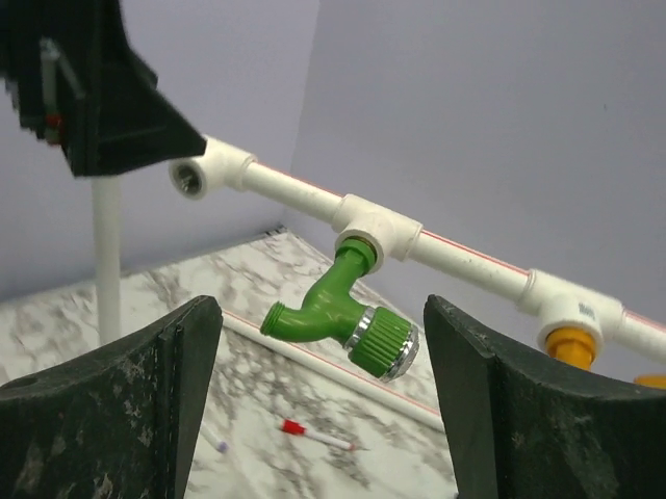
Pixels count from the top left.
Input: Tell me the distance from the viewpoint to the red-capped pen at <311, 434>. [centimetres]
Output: ~57.7cm.
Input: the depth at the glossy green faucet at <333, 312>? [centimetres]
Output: ~22.9cm.
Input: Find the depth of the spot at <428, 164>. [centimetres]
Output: ~74.0cm.
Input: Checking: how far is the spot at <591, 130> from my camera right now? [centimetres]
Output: ~54.7cm.
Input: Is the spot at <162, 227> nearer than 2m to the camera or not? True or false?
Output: True.
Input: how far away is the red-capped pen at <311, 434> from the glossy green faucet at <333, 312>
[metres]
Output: ~0.415m.
